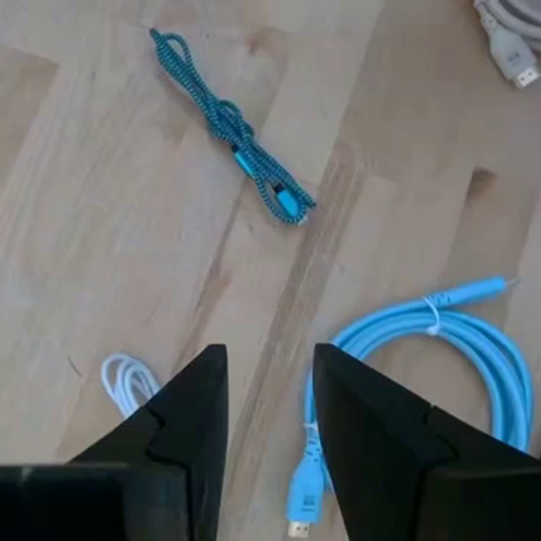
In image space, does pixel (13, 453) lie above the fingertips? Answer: No.
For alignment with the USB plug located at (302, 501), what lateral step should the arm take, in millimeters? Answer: Best guess: 34 millimeters to the right.
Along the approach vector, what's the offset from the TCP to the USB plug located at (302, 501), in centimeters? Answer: Something like 11.4 centimeters.
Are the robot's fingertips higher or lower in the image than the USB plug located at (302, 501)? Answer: In the image, the robot's fingertips appear higher than the USB plug located at (302, 501).
